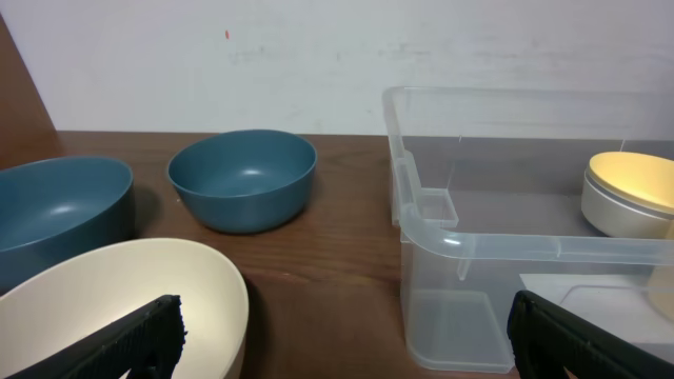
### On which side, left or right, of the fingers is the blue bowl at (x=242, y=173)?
left

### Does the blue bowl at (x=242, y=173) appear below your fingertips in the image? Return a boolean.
False

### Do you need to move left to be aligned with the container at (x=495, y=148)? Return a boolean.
False

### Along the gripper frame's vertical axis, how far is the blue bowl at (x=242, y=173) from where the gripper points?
Down: 113 mm

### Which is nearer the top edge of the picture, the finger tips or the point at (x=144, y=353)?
The finger tips

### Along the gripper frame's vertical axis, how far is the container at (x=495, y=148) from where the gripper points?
Down: 63 mm

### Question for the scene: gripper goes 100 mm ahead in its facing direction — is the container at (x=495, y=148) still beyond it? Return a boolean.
True

